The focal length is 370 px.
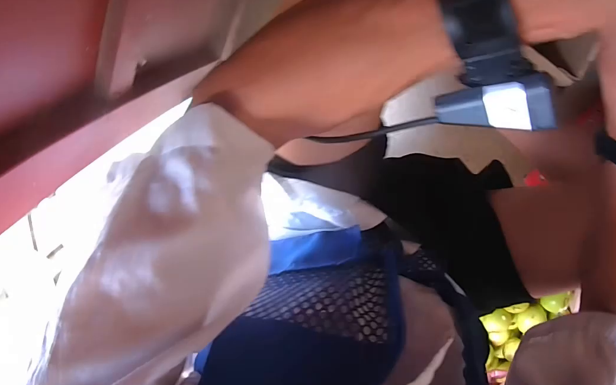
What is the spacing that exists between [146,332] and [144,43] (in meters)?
0.351

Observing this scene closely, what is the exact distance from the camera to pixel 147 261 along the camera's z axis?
6.48 inches

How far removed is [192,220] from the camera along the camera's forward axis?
0.179 meters

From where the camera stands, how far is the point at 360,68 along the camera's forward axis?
0.180 m

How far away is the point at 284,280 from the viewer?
0.881ft

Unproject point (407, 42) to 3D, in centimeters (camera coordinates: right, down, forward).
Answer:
(5.0, -7.5, 16.7)

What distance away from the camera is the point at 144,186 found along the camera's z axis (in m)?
0.193

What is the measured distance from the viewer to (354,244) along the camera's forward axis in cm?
29.0

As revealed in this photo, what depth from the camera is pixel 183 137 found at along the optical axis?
20.3cm

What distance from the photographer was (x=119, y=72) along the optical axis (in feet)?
1.152

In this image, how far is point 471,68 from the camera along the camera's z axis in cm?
16.7

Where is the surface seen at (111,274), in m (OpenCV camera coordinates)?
(-0.096, 0.043, 0.158)

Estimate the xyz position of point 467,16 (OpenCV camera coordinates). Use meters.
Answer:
(0.073, -0.078, 0.140)
